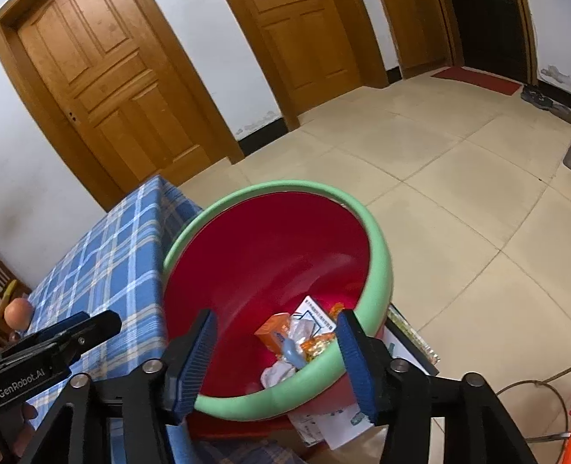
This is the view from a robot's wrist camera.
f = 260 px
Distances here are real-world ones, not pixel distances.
The estimated distance from pixel [266, 168] to pixel [152, 327] is 1366 millimetres.
The estimated distance from pixel [371, 199] to pixel [224, 80] is 1111 millimetres.
The estimated distance from pixel [225, 227] to pixel [369, 54] is 2075 millimetres.
The distance from the camera to pixel [225, 227] is 319 millimetres.
The distance from the camera to pixel [371, 199] is 1007 millimetres.
Pixel [451, 148] is at a depth of 1040 millimetres.
